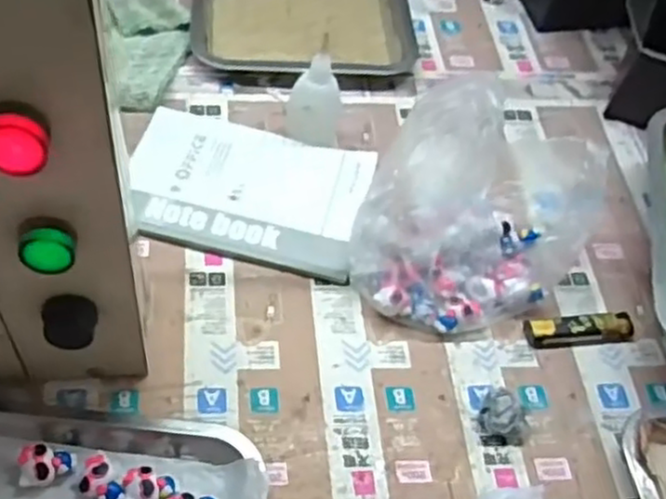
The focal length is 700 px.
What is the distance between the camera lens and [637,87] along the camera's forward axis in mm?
671

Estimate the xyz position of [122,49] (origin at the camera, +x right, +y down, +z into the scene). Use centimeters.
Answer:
(-19.7, -17.7, 67.2)

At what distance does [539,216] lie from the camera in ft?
2.004

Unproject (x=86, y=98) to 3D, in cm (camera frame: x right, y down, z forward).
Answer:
(-10.3, -6.0, 29.8)

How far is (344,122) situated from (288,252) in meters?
0.165

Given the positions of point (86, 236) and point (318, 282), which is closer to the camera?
point (86, 236)

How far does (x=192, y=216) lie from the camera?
55.6 cm

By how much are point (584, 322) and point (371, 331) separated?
6.13 inches

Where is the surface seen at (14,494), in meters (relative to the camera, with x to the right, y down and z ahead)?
(-0.196, 0.149, 0.390)

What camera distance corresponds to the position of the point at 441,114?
529 mm

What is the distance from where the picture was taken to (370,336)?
519 millimetres

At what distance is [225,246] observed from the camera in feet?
1.796

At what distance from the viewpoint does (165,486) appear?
0.398 meters

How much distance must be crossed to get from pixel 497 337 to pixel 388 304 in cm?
8.9

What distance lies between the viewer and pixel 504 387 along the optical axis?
501 millimetres

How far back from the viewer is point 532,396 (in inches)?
19.85

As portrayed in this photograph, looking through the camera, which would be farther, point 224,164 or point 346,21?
point 346,21

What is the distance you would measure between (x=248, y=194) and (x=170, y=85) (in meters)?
0.149

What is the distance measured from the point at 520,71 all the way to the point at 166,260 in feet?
1.317

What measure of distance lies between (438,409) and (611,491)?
123 mm

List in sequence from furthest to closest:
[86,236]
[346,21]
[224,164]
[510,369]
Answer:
1. [346,21]
2. [224,164]
3. [510,369]
4. [86,236]

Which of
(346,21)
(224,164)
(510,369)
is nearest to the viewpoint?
(510,369)

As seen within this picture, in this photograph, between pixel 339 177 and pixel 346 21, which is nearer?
pixel 339 177
